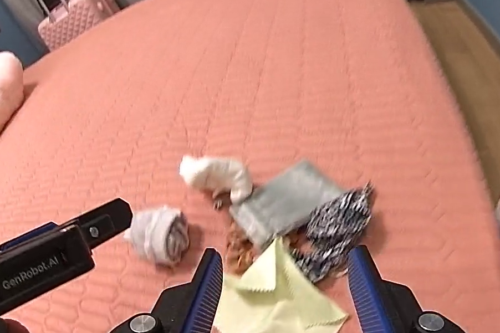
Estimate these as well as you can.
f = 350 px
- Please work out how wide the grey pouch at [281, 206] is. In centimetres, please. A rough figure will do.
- 9 centimetres
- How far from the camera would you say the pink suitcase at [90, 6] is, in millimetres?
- 1371 millimetres
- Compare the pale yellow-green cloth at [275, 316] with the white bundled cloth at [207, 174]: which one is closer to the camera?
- The pale yellow-green cloth
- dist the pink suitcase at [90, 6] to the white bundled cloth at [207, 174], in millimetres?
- 1629 millimetres
